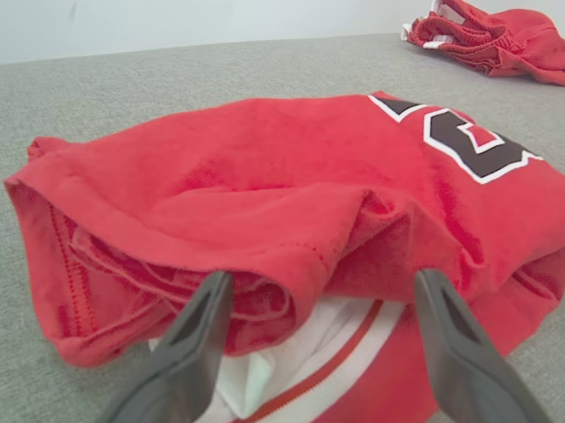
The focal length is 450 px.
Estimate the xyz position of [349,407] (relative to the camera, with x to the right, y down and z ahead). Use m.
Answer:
(0.022, 0.064, 0.139)

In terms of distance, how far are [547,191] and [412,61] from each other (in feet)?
1.004

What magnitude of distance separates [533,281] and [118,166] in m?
0.185

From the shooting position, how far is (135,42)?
23.96 inches

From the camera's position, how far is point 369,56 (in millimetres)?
460

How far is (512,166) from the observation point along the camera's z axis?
0.198 meters

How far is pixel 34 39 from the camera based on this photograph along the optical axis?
54.9cm

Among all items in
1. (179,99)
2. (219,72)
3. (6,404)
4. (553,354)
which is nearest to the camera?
(6,404)

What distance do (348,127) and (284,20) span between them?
1.805 ft

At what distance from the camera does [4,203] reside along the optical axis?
20.5cm

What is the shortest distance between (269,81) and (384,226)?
0.259m

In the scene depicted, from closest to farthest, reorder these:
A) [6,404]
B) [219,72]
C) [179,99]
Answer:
[6,404] < [179,99] < [219,72]

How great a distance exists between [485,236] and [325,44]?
1.184 ft

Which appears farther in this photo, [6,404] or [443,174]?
[443,174]

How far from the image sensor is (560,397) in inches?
6.67

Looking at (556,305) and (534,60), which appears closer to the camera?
(556,305)

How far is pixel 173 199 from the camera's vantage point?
164mm

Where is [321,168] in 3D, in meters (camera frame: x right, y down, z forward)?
(0.017, -0.018, 0.193)

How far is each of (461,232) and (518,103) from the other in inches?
11.15

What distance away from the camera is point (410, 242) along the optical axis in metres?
0.146

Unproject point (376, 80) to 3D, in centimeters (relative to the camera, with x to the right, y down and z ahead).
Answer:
(8.2, -11.2, 39.8)

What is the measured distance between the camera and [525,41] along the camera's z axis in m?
0.448

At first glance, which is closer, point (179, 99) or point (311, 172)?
point (311, 172)
